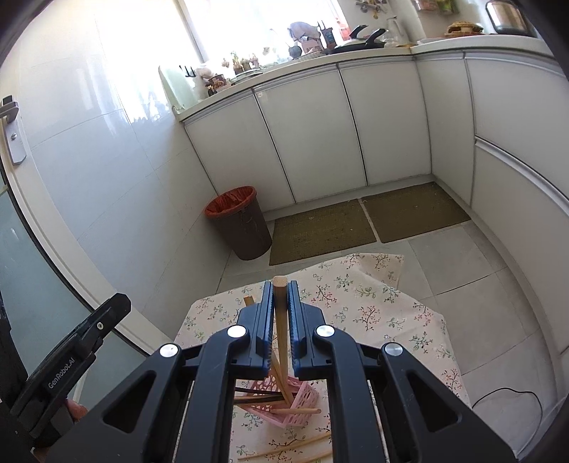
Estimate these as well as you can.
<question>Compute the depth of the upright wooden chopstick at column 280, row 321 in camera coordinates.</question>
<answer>122 mm</answer>
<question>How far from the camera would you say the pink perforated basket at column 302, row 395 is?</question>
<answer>228 mm</answer>
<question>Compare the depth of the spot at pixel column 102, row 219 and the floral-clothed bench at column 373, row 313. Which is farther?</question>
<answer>the spot at pixel column 102, row 219</answer>
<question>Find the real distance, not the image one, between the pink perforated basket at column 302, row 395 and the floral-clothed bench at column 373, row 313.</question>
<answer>225 mm</answer>
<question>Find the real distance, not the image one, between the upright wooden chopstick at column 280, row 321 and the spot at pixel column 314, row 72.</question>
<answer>1010 mm</answer>
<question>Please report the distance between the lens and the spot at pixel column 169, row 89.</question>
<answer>821 mm</answer>
